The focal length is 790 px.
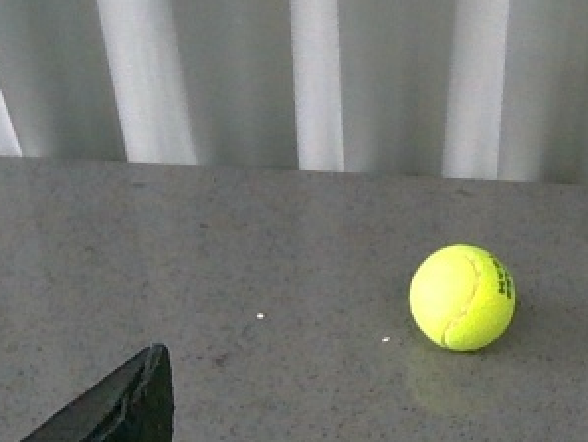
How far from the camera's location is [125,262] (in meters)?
0.613

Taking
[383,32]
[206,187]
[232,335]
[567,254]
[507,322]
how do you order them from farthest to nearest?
[206,187] > [383,32] > [567,254] > [232,335] > [507,322]

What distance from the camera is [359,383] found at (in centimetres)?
48.8

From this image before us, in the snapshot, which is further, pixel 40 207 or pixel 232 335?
pixel 40 207

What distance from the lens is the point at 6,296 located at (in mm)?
583

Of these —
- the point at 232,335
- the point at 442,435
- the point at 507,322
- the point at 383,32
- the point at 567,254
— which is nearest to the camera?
the point at 442,435

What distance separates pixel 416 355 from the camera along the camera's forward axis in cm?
50.8

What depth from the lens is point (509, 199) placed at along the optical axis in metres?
0.679

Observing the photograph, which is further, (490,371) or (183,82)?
(183,82)

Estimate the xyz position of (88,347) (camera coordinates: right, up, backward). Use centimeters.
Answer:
(-12.9, -8.1, -53.2)

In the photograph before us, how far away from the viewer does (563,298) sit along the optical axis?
1.815ft

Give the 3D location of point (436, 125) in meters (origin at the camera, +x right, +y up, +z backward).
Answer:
(0.129, 0.086, -0.702)

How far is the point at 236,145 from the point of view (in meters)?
0.761

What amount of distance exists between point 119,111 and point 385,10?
10.35 inches

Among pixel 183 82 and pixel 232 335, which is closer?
pixel 232 335

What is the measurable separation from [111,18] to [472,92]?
308 mm

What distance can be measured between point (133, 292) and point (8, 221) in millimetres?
153

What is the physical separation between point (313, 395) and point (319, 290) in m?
0.106

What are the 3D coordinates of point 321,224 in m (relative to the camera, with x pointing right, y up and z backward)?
(0.024, -0.003, -0.651)

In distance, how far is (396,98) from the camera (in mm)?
696

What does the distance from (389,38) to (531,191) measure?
0.185 meters

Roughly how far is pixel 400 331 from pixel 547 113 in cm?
26.5

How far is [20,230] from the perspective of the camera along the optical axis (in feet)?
2.157
